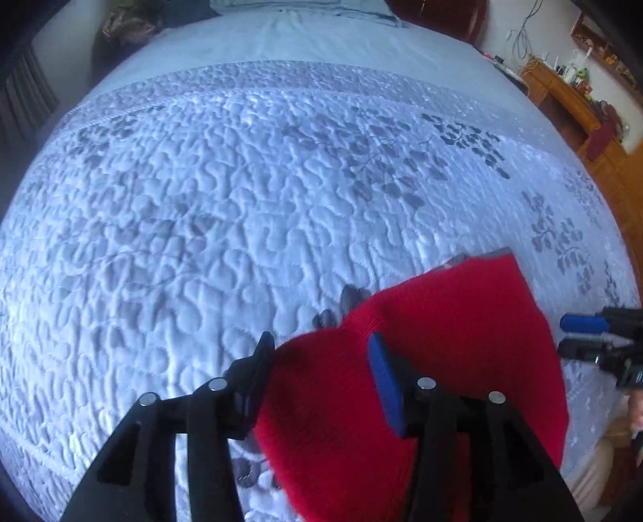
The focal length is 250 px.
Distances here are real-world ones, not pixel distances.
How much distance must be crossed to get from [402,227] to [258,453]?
0.715 feet

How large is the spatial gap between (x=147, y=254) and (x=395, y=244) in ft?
0.701

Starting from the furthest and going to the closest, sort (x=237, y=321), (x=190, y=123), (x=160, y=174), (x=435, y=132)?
(x=435, y=132) > (x=190, y=123) > (x=160, y=174) > (x=237, y=321)

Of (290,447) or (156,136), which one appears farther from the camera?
(156,136)

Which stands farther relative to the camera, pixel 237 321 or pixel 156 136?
pixel 156 136

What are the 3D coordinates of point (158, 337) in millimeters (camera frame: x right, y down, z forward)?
(-114, 45, 142)

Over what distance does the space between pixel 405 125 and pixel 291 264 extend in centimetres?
29.0

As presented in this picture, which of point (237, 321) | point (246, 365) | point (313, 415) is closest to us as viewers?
point (246, 365)

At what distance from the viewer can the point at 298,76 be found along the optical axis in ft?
1.063

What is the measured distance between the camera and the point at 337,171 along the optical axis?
23.8cm

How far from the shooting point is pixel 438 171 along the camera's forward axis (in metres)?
0.276

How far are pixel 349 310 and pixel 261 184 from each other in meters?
0.140

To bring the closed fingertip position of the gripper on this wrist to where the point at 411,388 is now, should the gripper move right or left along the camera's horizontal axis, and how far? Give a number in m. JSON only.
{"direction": "right", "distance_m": 0.033}

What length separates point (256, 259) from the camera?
186mm

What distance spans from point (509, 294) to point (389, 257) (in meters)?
0.121

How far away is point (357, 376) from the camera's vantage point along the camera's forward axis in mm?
131

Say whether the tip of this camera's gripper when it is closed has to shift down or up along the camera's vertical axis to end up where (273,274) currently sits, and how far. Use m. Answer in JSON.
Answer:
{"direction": "up", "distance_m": 0.034}

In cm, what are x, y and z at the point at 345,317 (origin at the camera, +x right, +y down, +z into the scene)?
(1.7, 3.0, 16.8)

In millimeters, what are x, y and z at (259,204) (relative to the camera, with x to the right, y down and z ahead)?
(-54, -60, 207)

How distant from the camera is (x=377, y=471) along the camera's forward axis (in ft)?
0.335

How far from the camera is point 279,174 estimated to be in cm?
22.6

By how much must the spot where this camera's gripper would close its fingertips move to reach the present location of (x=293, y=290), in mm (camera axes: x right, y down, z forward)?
(-20, -22, 49)

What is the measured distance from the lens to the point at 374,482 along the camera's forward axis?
0.322 feet

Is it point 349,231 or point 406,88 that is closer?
point 349,231

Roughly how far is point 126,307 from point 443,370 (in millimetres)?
233

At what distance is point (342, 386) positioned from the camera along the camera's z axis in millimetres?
127

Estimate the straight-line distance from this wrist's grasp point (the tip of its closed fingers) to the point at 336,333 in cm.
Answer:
1.9
